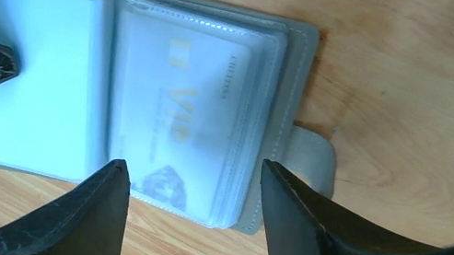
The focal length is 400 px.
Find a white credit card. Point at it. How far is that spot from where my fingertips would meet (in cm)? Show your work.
Where the fingertips would meet: at (178, 170), depth ≈ 14.9 cm
White credit card: at (182, 65), depth ≈ 15.5 cm
Forward = object depth - fingertip depth = 15.5 - 14.9 = 0.6 cm
Right of the fingertips ≈ 0.2 cm
Down from the fingertips ≈ -4.0 cm
Distance = sqrt(forward^2 + right^2 + down^2) = sqrt(0.6^2 + 0.2^2 + (-4.0)^2) = 4.0 cm
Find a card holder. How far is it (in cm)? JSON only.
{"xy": [172, 98], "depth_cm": 16.2}
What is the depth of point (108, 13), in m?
0.155
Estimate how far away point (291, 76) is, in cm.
15.0
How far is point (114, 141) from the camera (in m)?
0.184
